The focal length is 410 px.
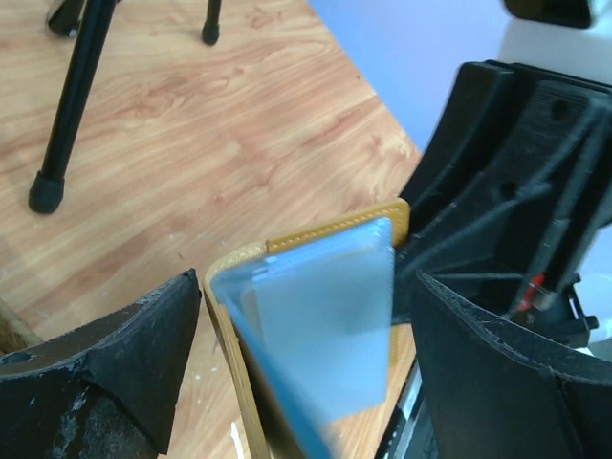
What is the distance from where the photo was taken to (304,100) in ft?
1.743

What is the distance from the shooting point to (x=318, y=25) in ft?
2.128

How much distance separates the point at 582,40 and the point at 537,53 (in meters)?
0.016

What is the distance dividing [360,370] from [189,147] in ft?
0.886

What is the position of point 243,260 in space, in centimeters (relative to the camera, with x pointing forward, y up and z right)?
(14.2, -1.1, -2.1)

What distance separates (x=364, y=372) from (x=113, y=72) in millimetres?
327

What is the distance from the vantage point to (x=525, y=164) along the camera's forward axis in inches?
5.92

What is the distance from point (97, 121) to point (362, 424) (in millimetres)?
339

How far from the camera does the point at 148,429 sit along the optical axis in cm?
10.0

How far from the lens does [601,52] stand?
5.95 inches

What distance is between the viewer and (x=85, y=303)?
0.265m

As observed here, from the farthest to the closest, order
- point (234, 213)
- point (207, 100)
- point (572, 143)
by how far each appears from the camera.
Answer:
1. point (207, 100)
2. point (234, 213)
3. point (572, 143)

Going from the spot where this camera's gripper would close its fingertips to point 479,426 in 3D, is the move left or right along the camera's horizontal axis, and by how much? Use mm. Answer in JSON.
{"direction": "right", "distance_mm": 38}

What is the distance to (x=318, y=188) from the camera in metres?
0.470

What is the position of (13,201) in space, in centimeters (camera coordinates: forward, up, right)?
(26.3, 1.8, -18.7)

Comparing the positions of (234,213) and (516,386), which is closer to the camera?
(516,386)

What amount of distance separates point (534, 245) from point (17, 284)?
27.8 cm

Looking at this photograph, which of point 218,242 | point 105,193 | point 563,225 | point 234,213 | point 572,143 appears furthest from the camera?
point 234,213

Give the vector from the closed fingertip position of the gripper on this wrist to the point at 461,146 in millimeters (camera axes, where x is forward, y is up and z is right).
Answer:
(21, 53, 65)

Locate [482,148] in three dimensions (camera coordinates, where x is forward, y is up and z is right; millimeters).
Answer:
(174, 34, 75)

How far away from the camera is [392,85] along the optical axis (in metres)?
0.694

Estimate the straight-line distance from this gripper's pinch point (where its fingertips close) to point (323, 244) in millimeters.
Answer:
15

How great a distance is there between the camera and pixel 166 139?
14.29 inches

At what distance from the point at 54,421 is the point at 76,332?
0.032m

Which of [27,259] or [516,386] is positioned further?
[27,259]

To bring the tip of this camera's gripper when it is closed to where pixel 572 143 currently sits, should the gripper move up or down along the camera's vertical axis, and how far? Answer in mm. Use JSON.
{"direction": "up", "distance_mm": 49}

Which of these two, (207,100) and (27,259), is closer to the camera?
(27,259)
